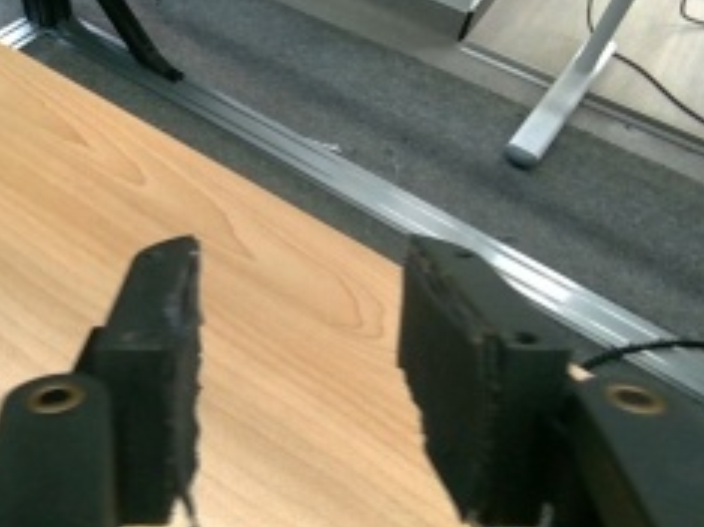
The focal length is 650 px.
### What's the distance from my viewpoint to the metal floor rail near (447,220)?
Roughly 1242mm from the viewpoint.

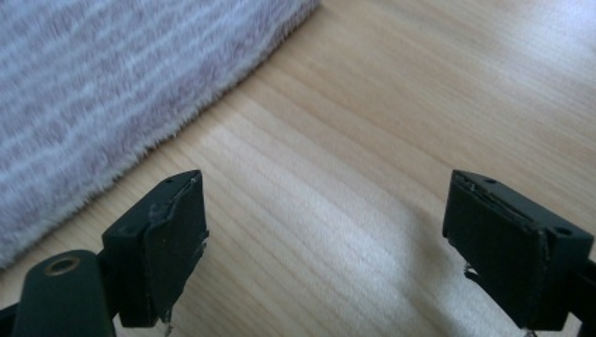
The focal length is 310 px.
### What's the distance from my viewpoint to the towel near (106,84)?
Roughly 134mm from the viewpoint.

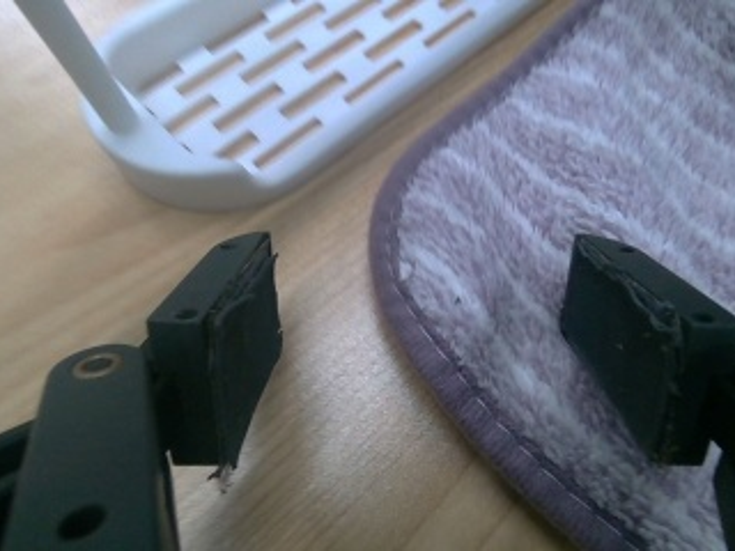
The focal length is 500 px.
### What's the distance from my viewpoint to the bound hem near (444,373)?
Roughly 103mm from the viewpoint.

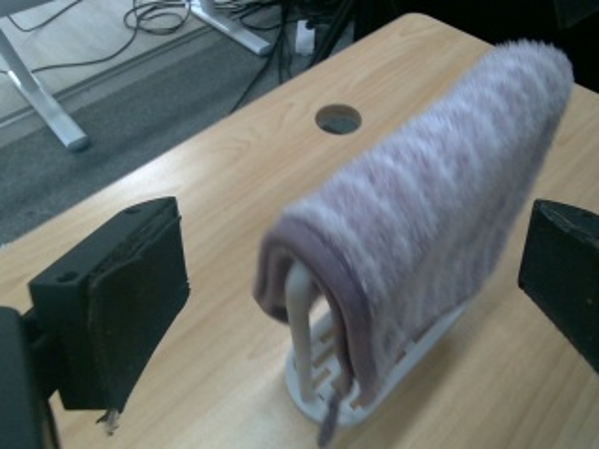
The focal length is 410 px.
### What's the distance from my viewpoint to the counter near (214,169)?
Roughly 389mm from the viewpoint.

